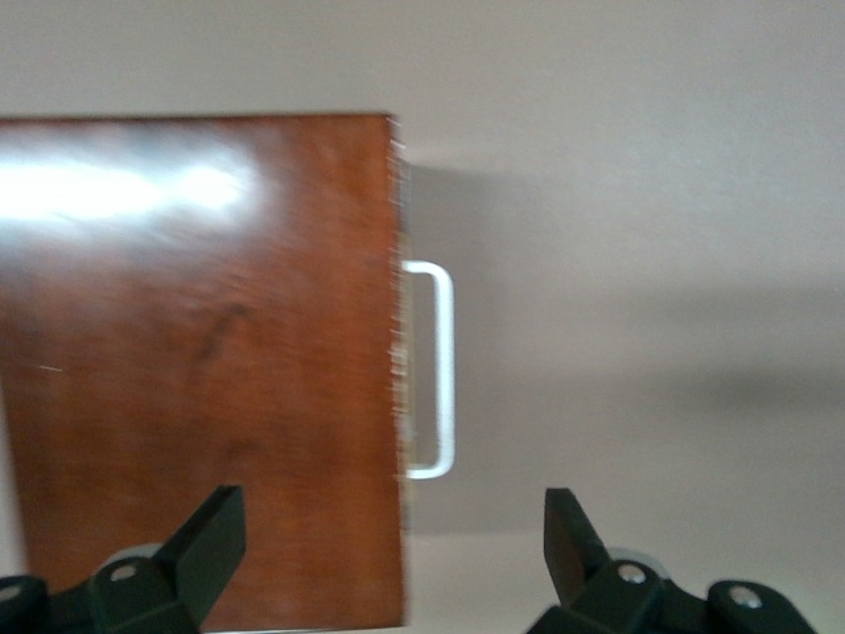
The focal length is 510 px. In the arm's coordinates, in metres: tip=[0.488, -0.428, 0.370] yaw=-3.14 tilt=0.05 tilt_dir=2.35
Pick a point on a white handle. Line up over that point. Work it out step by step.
White handle: pixel (444, 293)
Where the gripper would land: (401, 388)
Offset right in the picture ≈ 0.043 m
Offset up in the picture ≈ 0.045 m
Picture right, in the arm's axes = (cos(yaw), sin(yaw)) = (cos(-3.14), sin(-3.14)) = (-1.000, -0.002)
Picture up, in the arm's axes = (-sin(yaw), cos(yaw)) = (0.002, -1.000)
Move = offset right · picture right + offset up · picture up = 0.043 · (-1.000, -0.002) + 0.045 · (0.002, -1.000) = (-0.043, -0.045) m
Target = tip + move = (0.488, -0.428) + (-0.043, -0.045) = (0.445, -0.473) m
Distance to move = √((-0.043)² + (-0.045)²) = 0.062 m
Already lined up (within 0.02 m)? 0.062 ≥ 0.02, so no
